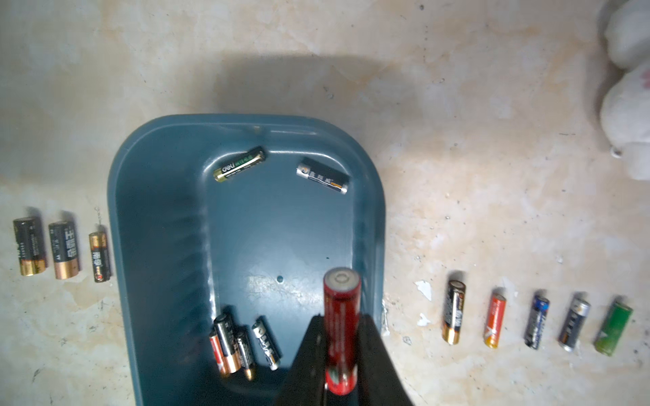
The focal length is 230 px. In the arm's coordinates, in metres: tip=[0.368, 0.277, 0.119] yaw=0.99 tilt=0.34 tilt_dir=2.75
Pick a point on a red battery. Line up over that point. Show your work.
Red battery: at (341, 281)
Going straight down, the gripper lands at: (342, 331)
Offset right in the image ≈ 0.000 m
Offset up in the image ≈ 0.027 m
Image right, in the arm's axes = (cos(yaw), sin(yaw)) = (cos(0.99), sin(0.99)) = (0.549, 0.836)
Image up, in the arm's axes = (-sin(yaw), cos(yaw)) = (-0.836, 0.549)
Move = offset right × image right + offset up × image up = 0.000 × (0.549, 0.836) + 0.027 × (-0.836, 0.549) = (-0.023, 0.015) m
Goal = tip + move = (0.368, 0.277) + (-0.023, 0.015) = (0.345, 0.292) m
Distance to move = √((-0.023)² + 0.015²) = 0.027 m
Lined up before moving (within 0.02 m)? 0.027 ≥ 0.02, so no
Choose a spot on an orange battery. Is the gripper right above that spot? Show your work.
Orange battery: at (497, 303)
Going straight down, the gripper lands at: (342, 331)
Offset right in the image ≈ 0.128 m
Offset up in the image ≈ -0.042 m, ignoring height (the point only appears above the landing spot because of the viewpoint)
Image right, in the arm's axes = (cos(yaw), sin(yaw)) = (cos(0.99), sin(0.99)) = (0.549, 0.836)
Image up, in the arm's axes = (-sin(yaw), cos(yaw)) = (-0.836, 0.549)
Move = offset right × image right + offset up × image up = 0.128 × (0.549, 0.836) + (-0.042) × (-0.836, 0.549) = (0.105, 0.084) m
Goal = tip + move = (0.368, 0.277) + (0.105, 0.084) = (0.473, 0.361) m
Distance to move = √(0.105² + 0.084²) = 0.134 m
Lined up (within 0.02 m)? 0.134 ≥ 0.02, so no
